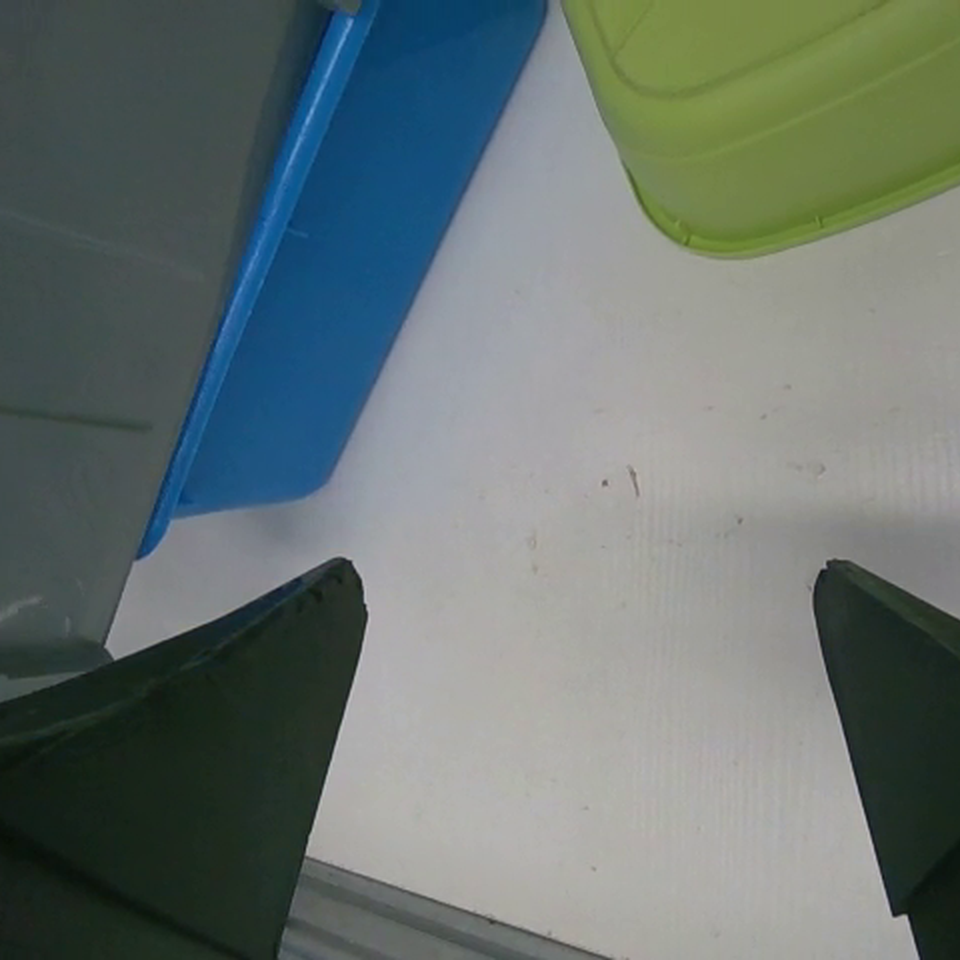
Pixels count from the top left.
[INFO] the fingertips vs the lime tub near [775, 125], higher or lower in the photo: lower
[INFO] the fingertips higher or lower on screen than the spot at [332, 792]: higher
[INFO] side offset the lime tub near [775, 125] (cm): right: 7
